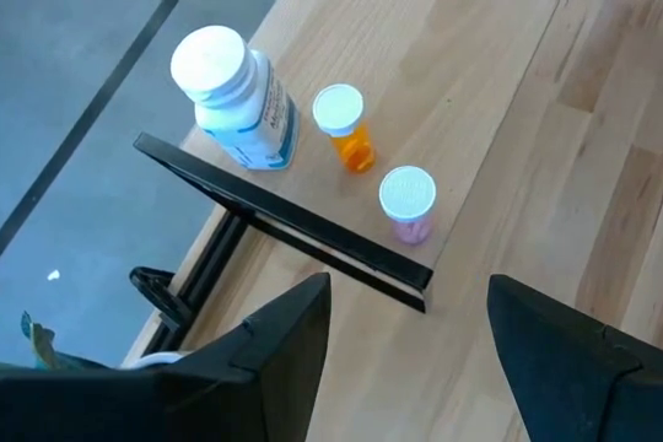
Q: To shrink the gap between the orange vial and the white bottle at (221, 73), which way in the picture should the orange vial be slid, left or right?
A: Left
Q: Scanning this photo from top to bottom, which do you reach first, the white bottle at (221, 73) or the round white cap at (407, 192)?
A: The white bottle
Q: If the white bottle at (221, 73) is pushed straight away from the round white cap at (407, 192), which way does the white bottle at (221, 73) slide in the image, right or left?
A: Left
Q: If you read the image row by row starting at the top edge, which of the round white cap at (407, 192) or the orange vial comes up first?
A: The orange vial
